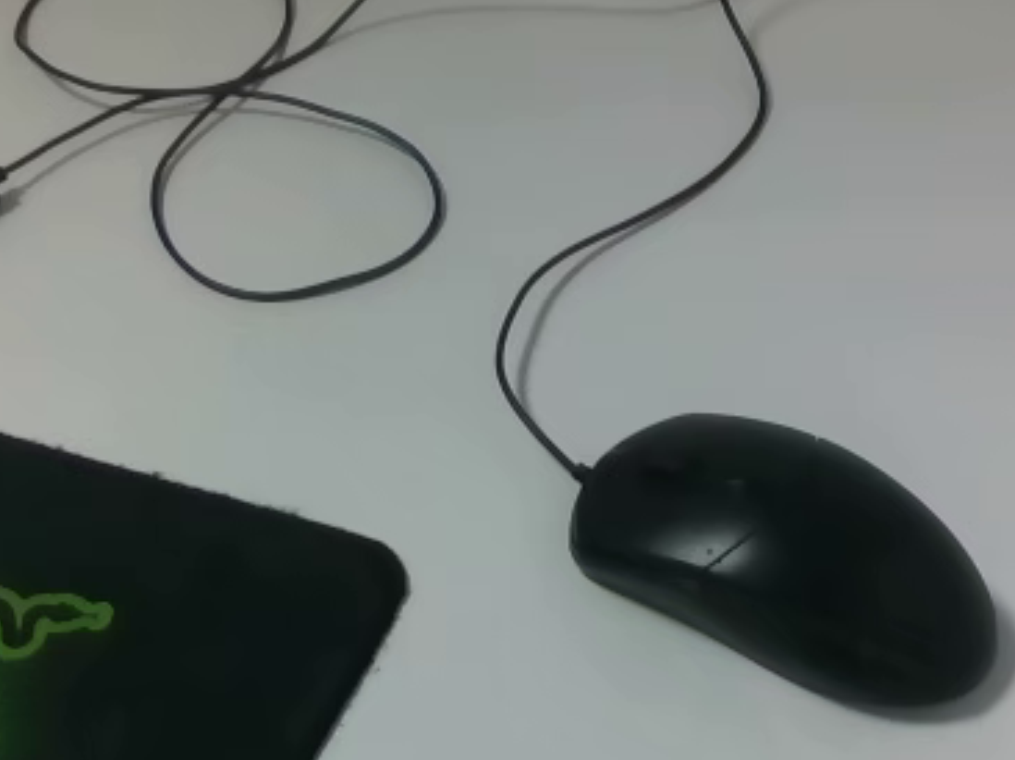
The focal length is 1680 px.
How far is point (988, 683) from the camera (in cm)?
42.6
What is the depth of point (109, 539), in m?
0.478
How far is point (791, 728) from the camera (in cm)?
42.2
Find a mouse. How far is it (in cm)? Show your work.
Position in the image: (788, 558)
Edge pixels: (603, 456), (996, 656)
Size in pixels = √((996 - 603)² + (656 - 456)²) = 441 px
Physical size ≈ 11.2 cm
Depth = focal length · physical size / size in pixels = 1680 · 11.2 / 441 = 42.7 cm
